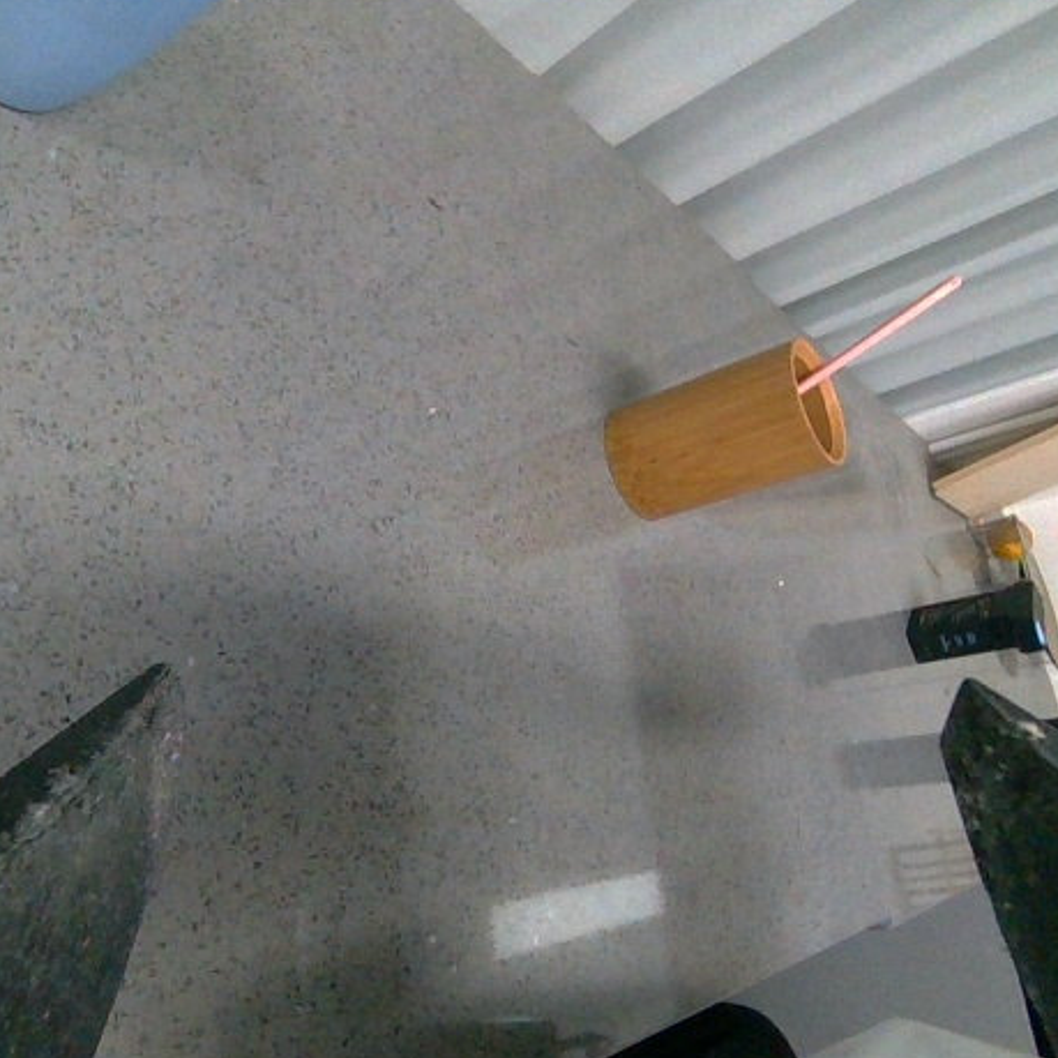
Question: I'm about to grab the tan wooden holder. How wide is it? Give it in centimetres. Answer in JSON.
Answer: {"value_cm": 7.2}

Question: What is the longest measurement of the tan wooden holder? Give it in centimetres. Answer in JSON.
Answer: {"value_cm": 14.4}

